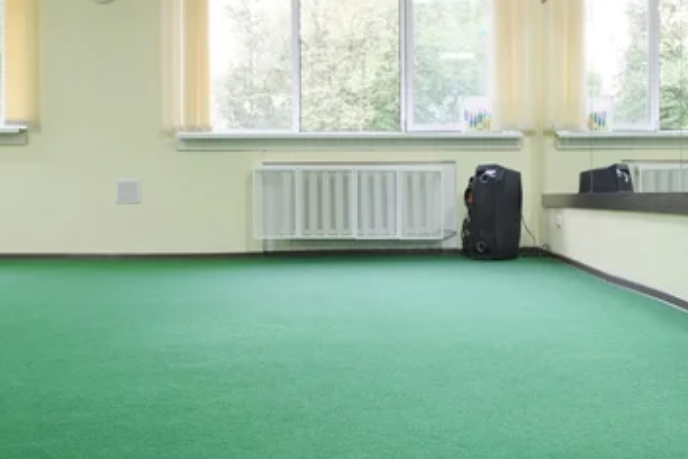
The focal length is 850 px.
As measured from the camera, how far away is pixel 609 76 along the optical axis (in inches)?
199

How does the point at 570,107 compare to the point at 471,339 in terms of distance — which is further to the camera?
the point at 570,107

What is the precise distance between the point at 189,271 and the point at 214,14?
7.36 feet

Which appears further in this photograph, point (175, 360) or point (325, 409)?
point (175, 360)

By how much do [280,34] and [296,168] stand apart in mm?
1104

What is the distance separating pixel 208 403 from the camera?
2.10 metres

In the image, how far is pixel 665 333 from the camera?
2.95 metres

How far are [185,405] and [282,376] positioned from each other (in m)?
0.37

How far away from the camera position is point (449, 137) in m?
6.45

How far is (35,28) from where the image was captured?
6.57 m

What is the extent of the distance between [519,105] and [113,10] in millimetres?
3153

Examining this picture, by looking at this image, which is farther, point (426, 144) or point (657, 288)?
point (426, 144)

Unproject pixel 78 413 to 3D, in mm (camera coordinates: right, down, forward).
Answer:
(-609, 424, 2029)

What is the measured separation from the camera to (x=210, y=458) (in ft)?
5.45

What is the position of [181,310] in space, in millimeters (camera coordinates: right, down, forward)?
(-695, 347, 3747)

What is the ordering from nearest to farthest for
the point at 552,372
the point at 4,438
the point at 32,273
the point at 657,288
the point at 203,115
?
the point at 4,438, the point at 552,372, the point at 657,288, the point at 32,273, the point at 203,115

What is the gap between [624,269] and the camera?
442 centimetres

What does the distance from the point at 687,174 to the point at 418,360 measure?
178 cm

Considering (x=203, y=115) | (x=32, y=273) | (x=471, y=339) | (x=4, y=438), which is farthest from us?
(x=203, y=115)

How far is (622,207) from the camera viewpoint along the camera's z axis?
4.41m

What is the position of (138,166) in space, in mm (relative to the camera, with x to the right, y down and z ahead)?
(-1546, -481, 6611)

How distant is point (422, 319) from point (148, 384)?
1.33 metres

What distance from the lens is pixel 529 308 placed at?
3646mm
